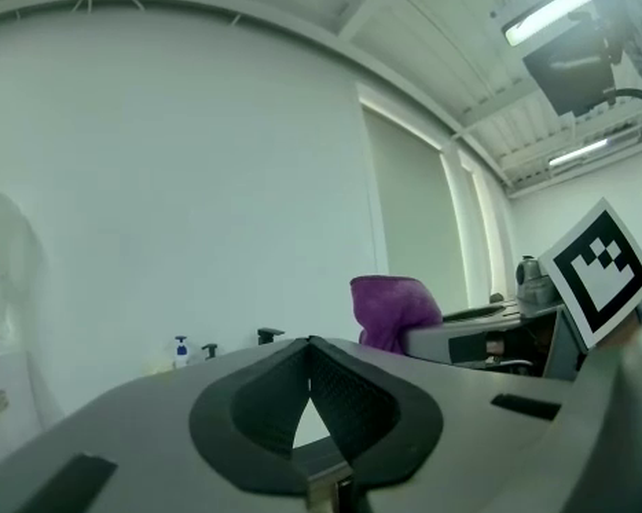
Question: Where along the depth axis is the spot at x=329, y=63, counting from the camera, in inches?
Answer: 46.0

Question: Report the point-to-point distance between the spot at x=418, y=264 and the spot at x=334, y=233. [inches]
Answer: 40.3

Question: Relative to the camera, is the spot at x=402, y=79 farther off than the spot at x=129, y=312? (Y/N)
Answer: Y

